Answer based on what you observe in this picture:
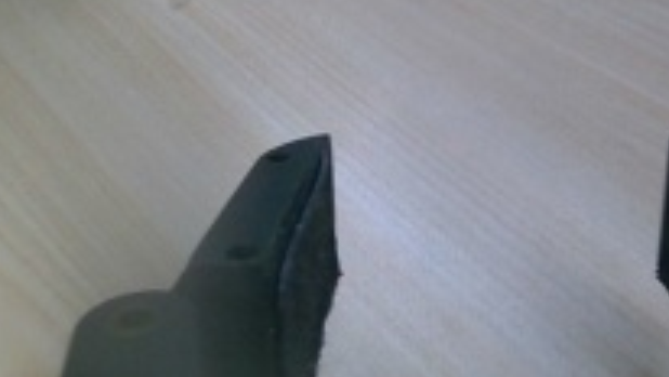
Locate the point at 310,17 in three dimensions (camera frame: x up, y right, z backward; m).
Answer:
(0.043, -0.006, -0.180)

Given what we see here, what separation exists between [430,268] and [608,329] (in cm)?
3.5

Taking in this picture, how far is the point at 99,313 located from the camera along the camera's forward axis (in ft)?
0.232

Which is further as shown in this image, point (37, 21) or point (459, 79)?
point (37, 21)

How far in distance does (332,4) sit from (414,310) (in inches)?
3.34

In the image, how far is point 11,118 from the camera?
188 mm

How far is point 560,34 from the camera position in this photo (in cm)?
15.8

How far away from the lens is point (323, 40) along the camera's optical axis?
17.5 cm

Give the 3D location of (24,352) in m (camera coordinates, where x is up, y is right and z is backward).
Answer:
(-0.032, -0.061, -0.153)

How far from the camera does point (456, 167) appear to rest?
0.486 ft

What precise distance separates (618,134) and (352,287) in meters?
0.064

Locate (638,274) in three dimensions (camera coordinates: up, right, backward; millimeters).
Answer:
(-16, 57, -127)

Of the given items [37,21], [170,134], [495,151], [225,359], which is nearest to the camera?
[225,359]

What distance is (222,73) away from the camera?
17.8 centimetres

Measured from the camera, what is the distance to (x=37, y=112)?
0.614ft

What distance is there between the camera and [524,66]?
0.512ft

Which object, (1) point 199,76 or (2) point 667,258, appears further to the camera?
(1) point 199,76

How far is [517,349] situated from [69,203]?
0.105m

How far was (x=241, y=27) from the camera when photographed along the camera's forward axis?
184 millimetres

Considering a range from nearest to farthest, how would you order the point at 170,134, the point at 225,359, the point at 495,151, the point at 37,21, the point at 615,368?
the point at 225,359
the point at 615,368
the point at 495,151
the point at 170,134
the point at 37,21

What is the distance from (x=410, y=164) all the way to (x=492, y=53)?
3.4 centimetres

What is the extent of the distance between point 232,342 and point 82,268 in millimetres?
97

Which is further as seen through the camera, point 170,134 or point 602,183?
point 170,134
